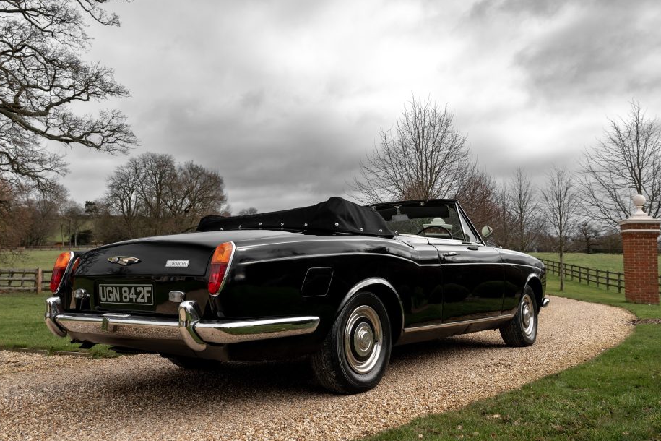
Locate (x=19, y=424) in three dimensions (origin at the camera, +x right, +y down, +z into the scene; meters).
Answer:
(-2.09, 1.37, 3.59)

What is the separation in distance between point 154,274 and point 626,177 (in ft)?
88.9

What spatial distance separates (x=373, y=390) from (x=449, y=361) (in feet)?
5.01

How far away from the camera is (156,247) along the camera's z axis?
3.75 meters

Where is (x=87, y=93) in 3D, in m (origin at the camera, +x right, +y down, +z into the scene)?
(-7.77, -4.04, 17.23)

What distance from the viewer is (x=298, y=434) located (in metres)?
3.19

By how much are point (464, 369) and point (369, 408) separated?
166 cm

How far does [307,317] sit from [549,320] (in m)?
7.46

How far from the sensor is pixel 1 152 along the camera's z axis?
51.5ft

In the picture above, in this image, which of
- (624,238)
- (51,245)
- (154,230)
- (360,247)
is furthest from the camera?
(51,245)

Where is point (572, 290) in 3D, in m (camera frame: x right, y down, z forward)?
(10.80, 3.12, 24.24)

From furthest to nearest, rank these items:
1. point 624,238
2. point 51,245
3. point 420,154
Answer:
1. point 51,245
2. point 420,154
3. point 624,238

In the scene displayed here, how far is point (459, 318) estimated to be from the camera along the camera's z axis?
16.7ft

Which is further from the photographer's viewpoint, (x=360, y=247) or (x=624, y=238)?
(x=624, y=238)

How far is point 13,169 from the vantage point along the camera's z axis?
16.0 metres

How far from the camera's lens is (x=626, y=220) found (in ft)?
46.9

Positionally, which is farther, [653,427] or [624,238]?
[624,238]

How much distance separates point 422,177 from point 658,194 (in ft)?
46.7

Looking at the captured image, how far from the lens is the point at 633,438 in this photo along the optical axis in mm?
2903

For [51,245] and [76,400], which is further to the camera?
[51,245]

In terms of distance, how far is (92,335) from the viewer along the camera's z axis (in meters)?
3.81

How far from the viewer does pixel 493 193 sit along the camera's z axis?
28.6 meters

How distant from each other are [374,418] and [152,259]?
6.00ft
